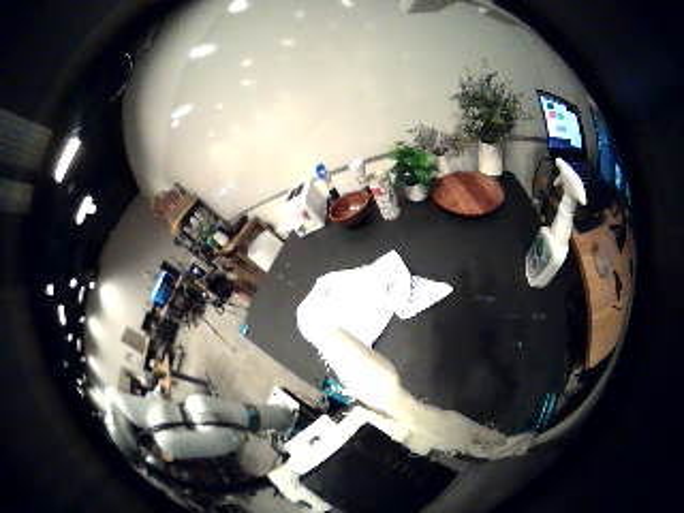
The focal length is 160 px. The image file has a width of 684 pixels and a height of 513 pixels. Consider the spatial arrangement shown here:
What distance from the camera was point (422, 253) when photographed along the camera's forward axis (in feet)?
1.501

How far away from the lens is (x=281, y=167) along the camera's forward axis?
0.957 m

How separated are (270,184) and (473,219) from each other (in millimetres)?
1255

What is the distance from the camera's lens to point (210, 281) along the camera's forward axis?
2.869 meters

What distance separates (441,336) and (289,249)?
0.770 m

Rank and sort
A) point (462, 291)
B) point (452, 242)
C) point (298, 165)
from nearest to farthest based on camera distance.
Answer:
point (462, 291)
point (452, 242)
point (298, 165)

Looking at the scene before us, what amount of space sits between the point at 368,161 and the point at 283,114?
20.42 inches

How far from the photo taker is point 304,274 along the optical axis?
2.174 feet

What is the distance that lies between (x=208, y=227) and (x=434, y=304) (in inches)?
69.54

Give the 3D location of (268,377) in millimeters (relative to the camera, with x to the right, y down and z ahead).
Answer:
(-707, 1208, 1256)

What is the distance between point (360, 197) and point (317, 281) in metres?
0.403

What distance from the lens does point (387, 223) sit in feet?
1.992

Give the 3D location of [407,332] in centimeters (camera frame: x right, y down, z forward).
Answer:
(15.9, 18.9, 35.0)

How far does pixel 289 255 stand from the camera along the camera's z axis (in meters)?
0.813

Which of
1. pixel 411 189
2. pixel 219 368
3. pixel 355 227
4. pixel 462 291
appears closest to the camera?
pixel 462 291

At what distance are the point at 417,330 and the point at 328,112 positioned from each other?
0.904 m

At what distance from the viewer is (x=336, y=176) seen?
891 millimetres

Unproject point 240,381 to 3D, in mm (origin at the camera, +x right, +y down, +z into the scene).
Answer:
(-1141, 1458, 1337)

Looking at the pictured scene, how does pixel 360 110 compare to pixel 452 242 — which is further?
pixel 360 110

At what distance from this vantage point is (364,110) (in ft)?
1.784

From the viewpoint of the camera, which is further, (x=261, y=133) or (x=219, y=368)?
(x=219, y=368)

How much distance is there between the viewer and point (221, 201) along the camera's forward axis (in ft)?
5.036

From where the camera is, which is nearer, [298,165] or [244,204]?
[298,165]
